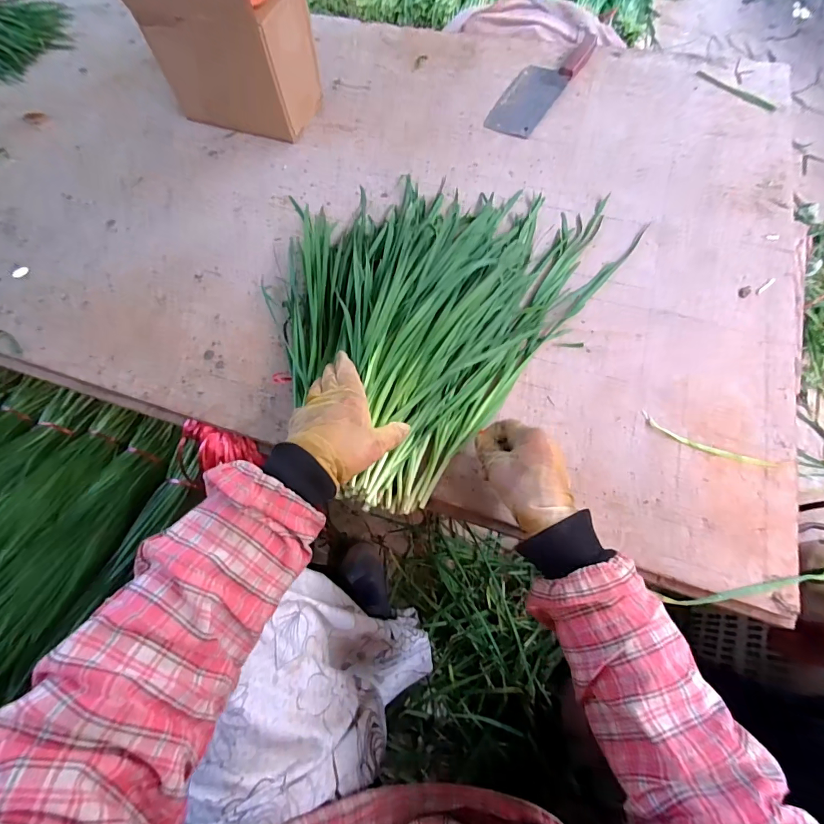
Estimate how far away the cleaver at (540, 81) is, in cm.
71.8
